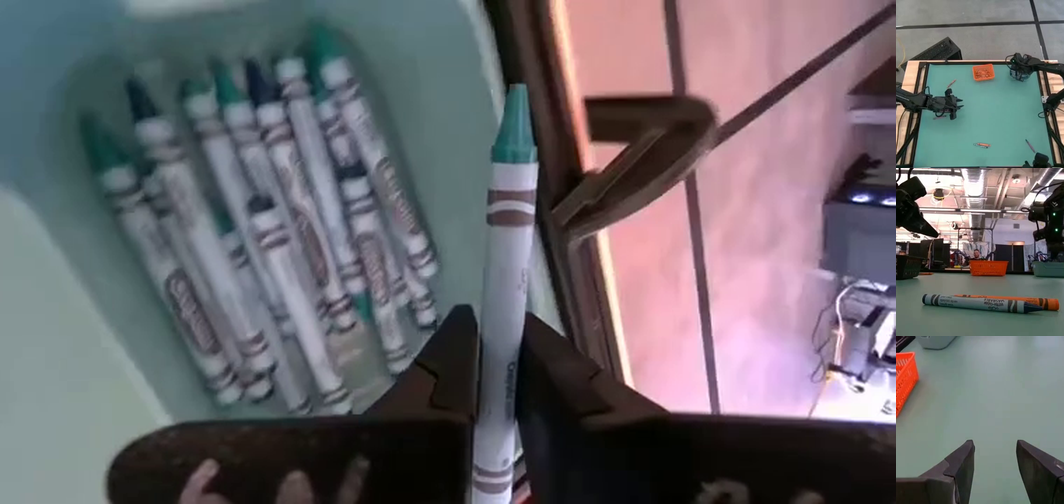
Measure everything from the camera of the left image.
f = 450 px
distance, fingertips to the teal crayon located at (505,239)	3.6cm.
